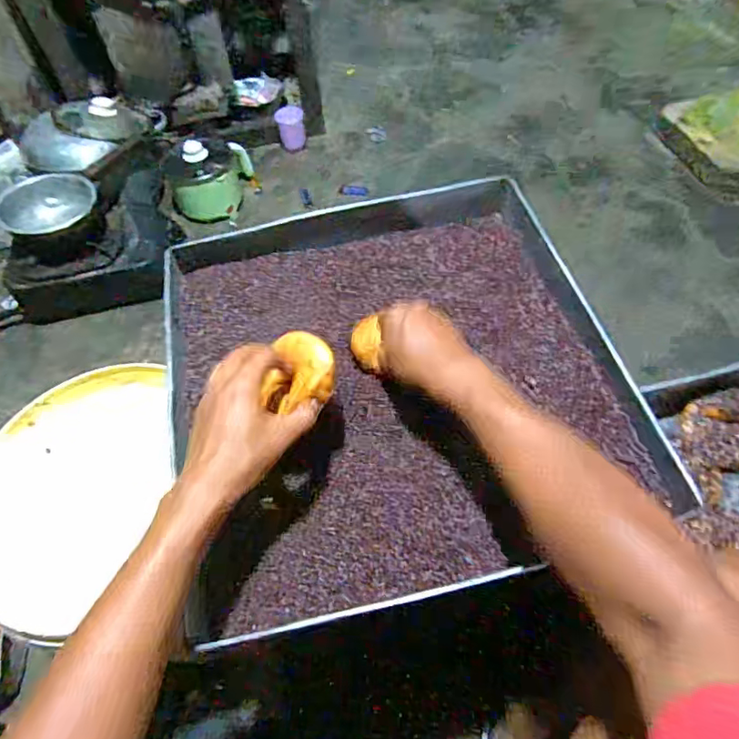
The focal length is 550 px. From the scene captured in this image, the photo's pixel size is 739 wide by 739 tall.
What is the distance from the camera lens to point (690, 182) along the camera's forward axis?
136.1cm

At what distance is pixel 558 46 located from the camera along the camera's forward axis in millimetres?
2081

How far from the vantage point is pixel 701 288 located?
1.307 meters

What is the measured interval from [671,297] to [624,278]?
144 mm

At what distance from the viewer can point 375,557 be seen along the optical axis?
1.647 feet

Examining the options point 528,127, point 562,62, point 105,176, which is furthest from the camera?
point 562,62

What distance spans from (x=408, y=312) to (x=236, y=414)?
0.624 ft

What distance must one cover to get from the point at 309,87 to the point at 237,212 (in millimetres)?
586

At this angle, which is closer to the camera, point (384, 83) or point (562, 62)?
point (384, 83)

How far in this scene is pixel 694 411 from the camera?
0.664 meters

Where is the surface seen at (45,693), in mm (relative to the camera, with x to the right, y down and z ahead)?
(-201, 202, 339)

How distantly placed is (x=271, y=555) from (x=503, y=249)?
0.481 metres

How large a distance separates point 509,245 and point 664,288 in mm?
875

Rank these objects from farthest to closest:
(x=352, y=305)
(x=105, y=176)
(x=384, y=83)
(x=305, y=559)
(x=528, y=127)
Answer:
(x=384, y=83) → (x=528, y=127) → (x=105, y=176) → (x=352, y=305) → (x=305, y=559)

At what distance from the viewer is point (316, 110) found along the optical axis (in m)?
1.654

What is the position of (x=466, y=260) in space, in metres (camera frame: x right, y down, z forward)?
(0.127, -0.142, 0.715)

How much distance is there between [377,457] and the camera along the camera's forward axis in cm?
55.2

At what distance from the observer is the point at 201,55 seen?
1.533 m

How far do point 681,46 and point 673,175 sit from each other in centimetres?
89.3

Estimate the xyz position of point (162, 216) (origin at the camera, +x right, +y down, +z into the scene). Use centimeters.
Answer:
(-51.3, -38.0, 135.3)

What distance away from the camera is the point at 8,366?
1171 millimetres

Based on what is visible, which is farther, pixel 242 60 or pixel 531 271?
pixel 242 60

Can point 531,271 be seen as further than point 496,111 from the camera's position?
No
